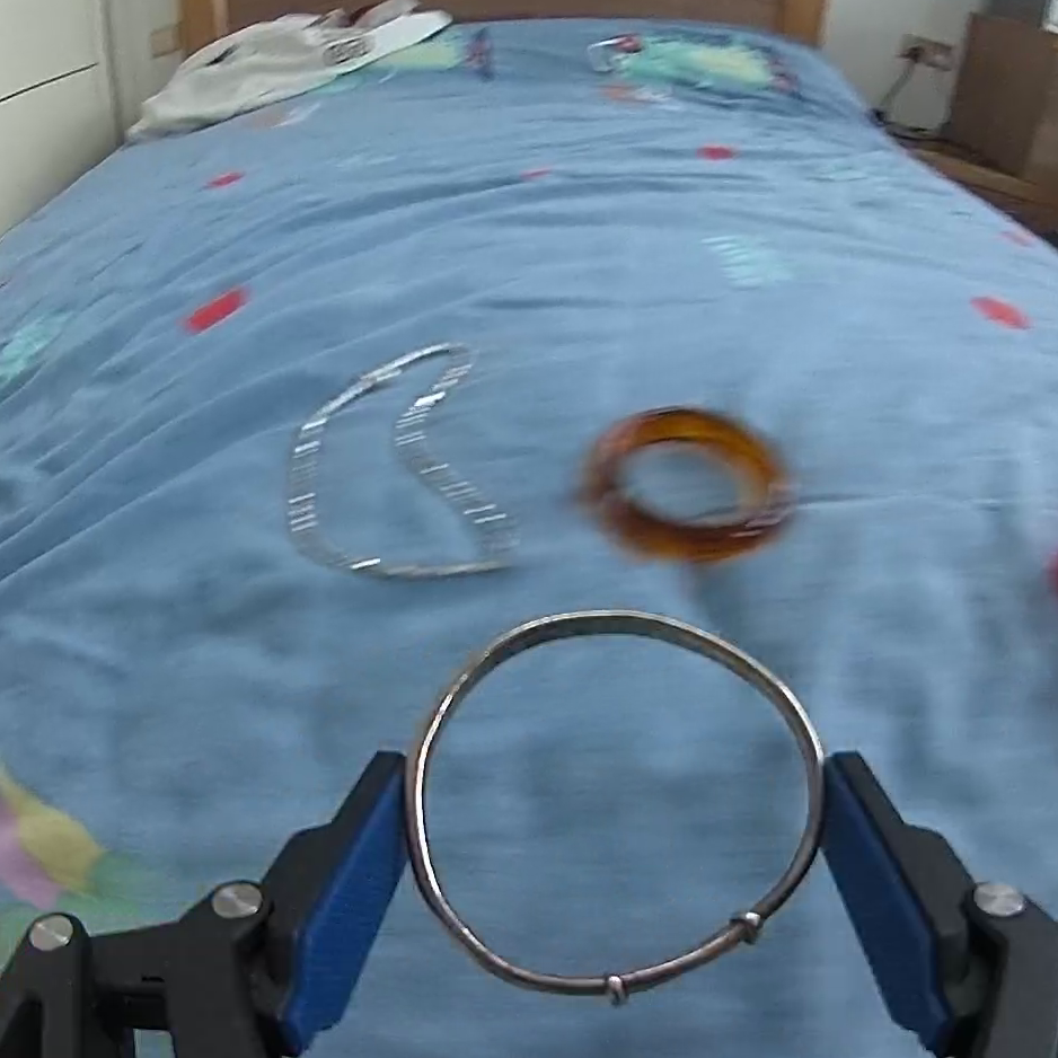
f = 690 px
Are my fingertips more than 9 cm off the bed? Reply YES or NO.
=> NO.
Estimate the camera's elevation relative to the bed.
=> 19 cm.
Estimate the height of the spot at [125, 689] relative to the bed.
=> 0 cm.
